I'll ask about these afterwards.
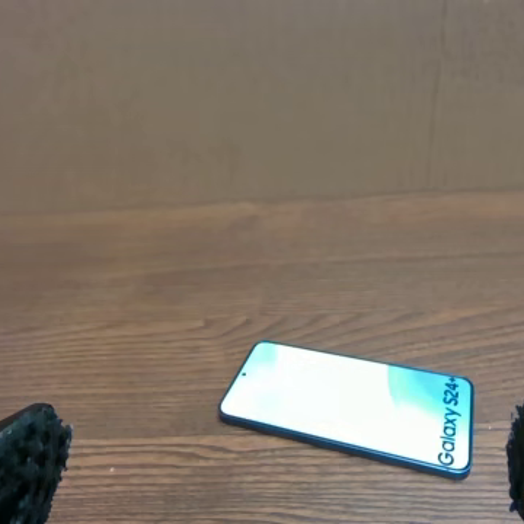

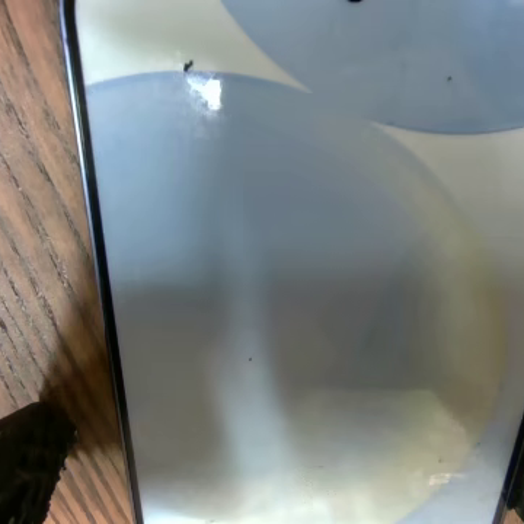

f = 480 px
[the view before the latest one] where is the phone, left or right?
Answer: right
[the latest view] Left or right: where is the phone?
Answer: right
